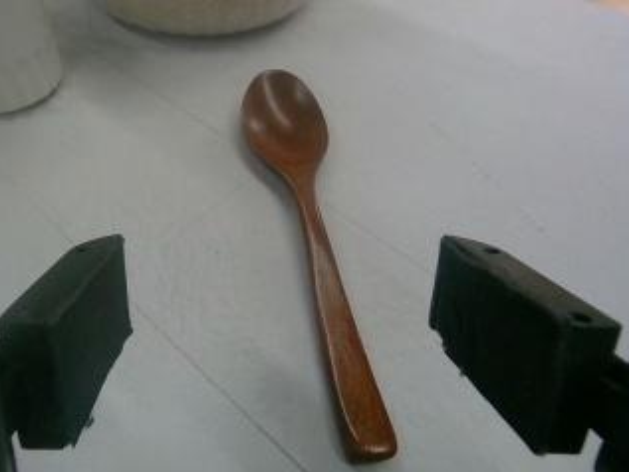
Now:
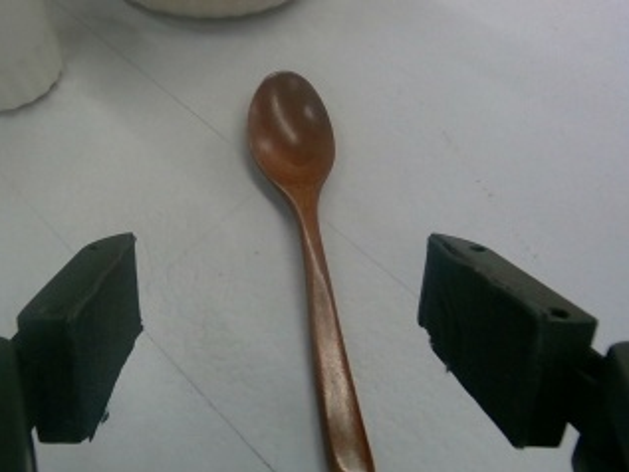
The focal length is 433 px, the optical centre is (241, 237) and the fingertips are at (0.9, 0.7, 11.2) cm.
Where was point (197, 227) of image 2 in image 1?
[193, 209]
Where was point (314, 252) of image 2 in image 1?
[313, 227]
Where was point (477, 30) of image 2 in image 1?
[455, 44]
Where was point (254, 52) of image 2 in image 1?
[246, 63]
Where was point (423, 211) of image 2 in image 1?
[422, 191]
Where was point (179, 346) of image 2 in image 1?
[175, 322]
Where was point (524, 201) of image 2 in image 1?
[522, 181]
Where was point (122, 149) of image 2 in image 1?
[117, 144]
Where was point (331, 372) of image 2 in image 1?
[339, 342]
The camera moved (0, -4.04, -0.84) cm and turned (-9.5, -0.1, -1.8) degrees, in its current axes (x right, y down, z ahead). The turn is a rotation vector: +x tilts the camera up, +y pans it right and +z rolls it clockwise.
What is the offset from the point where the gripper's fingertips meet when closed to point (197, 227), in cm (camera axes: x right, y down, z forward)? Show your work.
Same point in image 1: (193, 209)
Lens distortion: small
Without the rotation = (193, 209) rotated by (9.5, 0.1, 1.8) degrees = (195, 134)
Parallax in y = 134 - 227 = -93 px
Pixels from centre = 134 - 237 = -103 px
Depth = (focal length * move down - pixels from centre * move ahead) / parallax = (433 * (-4.04) - (-103) * (-0.84)) / (-93) = (-1749.32 - 86.52) / (-93) = -1835.84 / (-93) = 19.7 cm
Right of the camera = (x - centre x) * depth / focal length = (197 - 241) * 19.7 / 433 = -2.0 cm
Down from the camera = (y - centre y) * depth / focal length = (227 - 237) * 19.7 / 433 = -0.5 cm
Offset = (right, down, depth) - fingertips = (-2.0, -0.5, 19.7) - (0.9, 0.7, 11.2) = (-2.9, -1.2, 8.5) cm
Is that point where the fingertips would close? no
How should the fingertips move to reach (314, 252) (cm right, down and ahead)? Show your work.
Same point in image 1: (313, 227)
Lens distortion: small
Without the rotation = (313, 227) rotated by (9.5, 0.1, 1.8) degrees = (316, 157)
Parallax in y = 157 - 252 = -95 px
Pixels from centre = 157 - 237 = -80 px
Depth = (focal length * move down - pixels from centre * move ahead) / parallax = (433 * (-4.04) - (-80) * (-0.84)) / (-95) = (-1749.32 - 67.2) / (-95) = -1816.52 / (-95) = 19.1 cm
Right of the camera = (x - centre x) * depth / focal length = (314 - 241) * 19.1 / 433 = 3.2 cm
Down from the camera = (y - centre y) * depth / focal length = (252 - 237) * 19.1 / 433 = 0.7 cm
Offset = (right, down, depth) - fingertips = (3.2, 0.7, 19.1) - (0.9, 0.7, 11.2) = (2.3, 0.0, 7.9) cm
Is that point where the fingertips would close? no
